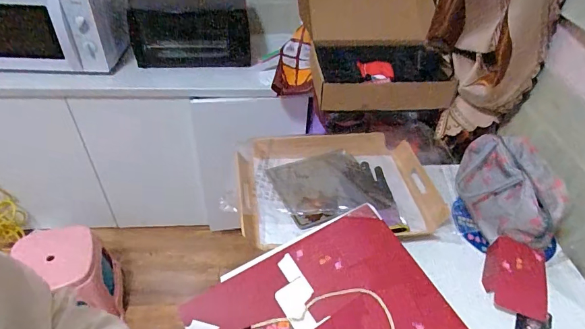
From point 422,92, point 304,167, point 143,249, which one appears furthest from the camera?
point 143,249

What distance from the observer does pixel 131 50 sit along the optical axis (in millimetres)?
1178

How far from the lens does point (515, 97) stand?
36.89 inches

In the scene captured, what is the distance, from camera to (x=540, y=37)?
33.37 inches

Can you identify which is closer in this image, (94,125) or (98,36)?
(98,36)

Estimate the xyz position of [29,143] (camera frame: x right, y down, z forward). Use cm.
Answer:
(-84.0, -6.6, 121.8)

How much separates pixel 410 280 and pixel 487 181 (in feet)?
0.90

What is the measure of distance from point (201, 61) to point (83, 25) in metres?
0.35

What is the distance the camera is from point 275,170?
0.92 meters

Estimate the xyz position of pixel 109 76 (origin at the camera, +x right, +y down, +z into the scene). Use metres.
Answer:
(-0.542, -0.261, 1.131)

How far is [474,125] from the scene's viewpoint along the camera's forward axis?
989 mm

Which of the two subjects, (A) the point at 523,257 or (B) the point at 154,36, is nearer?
(A) the point at 523,257

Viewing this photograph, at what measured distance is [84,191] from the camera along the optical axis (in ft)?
4.49

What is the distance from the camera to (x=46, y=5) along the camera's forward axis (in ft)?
3.26

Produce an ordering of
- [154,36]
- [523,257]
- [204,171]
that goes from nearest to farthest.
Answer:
[523,257] → [154,36] → [204,171]

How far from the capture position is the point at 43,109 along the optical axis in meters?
1.17

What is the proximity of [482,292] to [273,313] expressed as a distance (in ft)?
1.31

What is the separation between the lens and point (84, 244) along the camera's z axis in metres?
1.17

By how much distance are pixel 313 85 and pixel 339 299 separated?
0.65 meters

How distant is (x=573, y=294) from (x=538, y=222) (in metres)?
0.16

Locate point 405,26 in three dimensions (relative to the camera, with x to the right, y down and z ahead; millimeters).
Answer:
(436, -532, 1473)

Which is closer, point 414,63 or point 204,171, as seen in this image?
point 414,63

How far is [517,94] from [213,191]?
1028 mm
